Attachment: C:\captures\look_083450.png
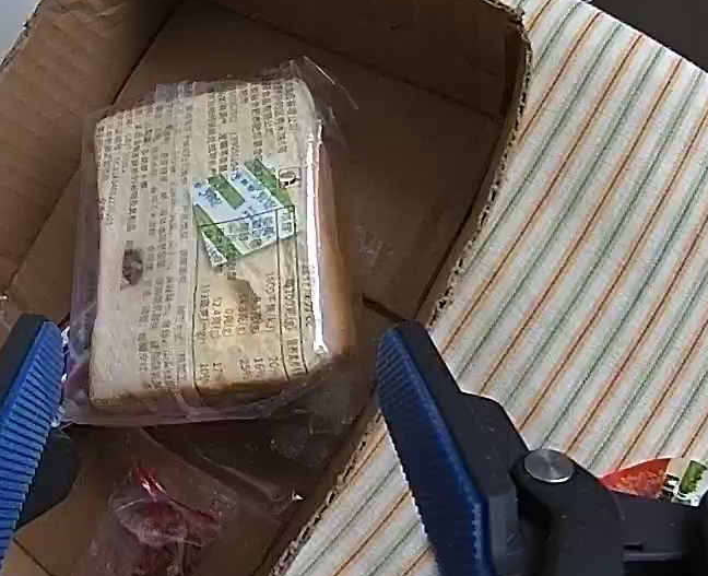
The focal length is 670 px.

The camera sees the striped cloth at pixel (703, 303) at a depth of twenty-one centimetres.
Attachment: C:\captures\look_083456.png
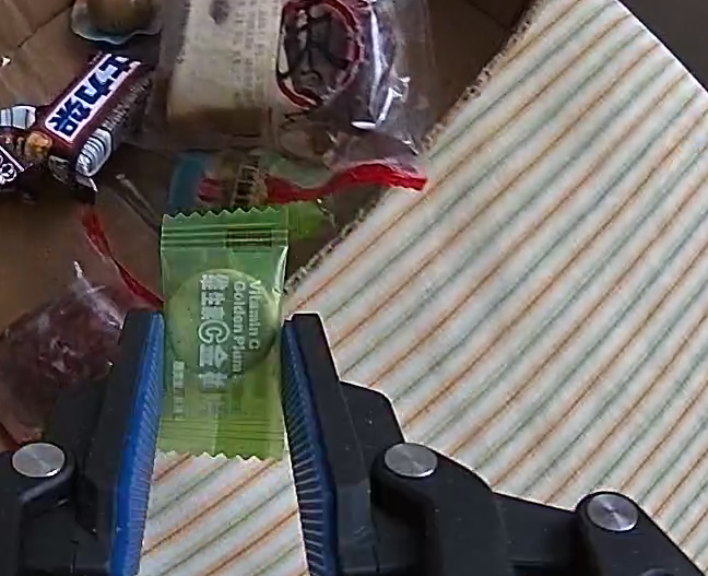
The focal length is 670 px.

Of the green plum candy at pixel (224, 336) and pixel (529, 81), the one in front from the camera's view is the green plum candy at pixel (224, 336).
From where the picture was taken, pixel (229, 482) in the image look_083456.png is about twenty-two centimetres away.
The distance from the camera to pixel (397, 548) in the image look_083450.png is twenty-two centimetres.
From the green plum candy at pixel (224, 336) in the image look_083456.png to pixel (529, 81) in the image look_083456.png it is nineteen centimetres.
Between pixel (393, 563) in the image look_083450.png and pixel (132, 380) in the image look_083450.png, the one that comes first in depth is pixel (132, 380) in the image look_083450.png.
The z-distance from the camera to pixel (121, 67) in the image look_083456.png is twenty-two centimetres.
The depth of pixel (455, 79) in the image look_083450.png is twenty-two centimetres.
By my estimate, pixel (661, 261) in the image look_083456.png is twenty-five centimetres from the camera.
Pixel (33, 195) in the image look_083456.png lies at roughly twenty-two centimetres from the camera.
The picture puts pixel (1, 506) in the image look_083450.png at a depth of eight centimetres.
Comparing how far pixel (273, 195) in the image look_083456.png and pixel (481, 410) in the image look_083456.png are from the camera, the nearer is pixel (273, 195) in the image look_083456.png.
